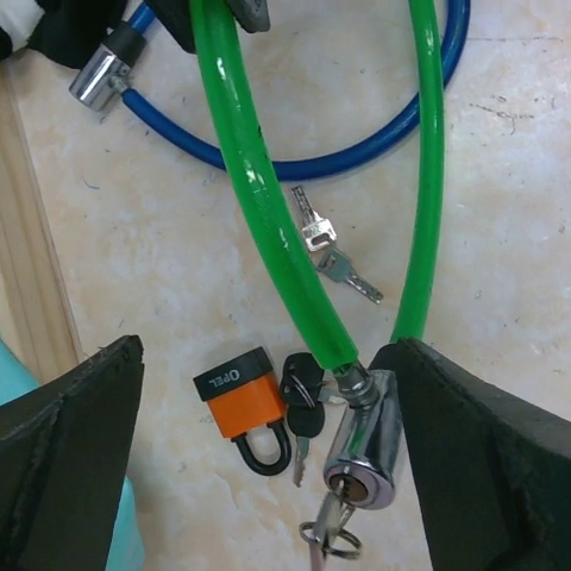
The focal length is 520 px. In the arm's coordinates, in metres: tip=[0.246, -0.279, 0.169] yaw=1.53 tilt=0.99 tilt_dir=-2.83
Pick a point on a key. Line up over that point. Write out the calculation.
Key: at (328, 529)
Going straight down, the gripper lands at: (396, 328)
Offset right in the image ≈ 0.016 m, after correcting for the viewing angle (in raw pixels, the point is left of the landing spot)
Offset up in the image ≈ -0.049 m
Image right, in the arm's axes = (cos(yaw), sin(yaw)) = (cos(1.53), sin(1.53)) = (0.041, 0.999)
Image up, in the arm's axes = (-sin(yaw), cos(yaw)) = (-0.999, 0.041)
Move = offset right × image right + offset up × image up = 0.016 × (0.041, 0.999) + (-0.049) × (-0.999, 0.041) = (0.050, 0.014) m
Goal = tip + move = (0.246, -0.279) + (0.050, 0.014) = (0.296, -0.265) m
Distance to move = √(0.050² + 0.014²) = 0.052 m
Lined up before the move (within 0.02 m)? 0.052 ≥ 0.02, so no
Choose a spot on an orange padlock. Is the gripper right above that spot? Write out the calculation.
Orange padlock: at (243, 399)
Going straight down, the gripper lands at: (396, 328)
Offset right in the image ≈ -0.082 m
Offset up in the image ≈ -0.041 m
Image right, in the arm's axes = (cos(yaw), sin(yaw)) = (cos(1.53), sin(1.53)) = (0.041, 0.999)
Image up, in the arm's axes = (-sin(yaw), cos(yaw)) = (-0.999, 0.041)
Move = offset right × image right + offset up × image up = -0.082 × (0.041, 0.999) + (-0.041) × (-0.999, 0.041) = (0.038, -0.084) m
Goal = tip + move = (0.246, -0.279) + (0.038, -0.084) = (0.284, -0.363) m
Distance to move = √(0.038² + (-0.084)²) = 0.092 m
Lined up (within 0.02 m)? 0.092 ≥ 0.02, so no
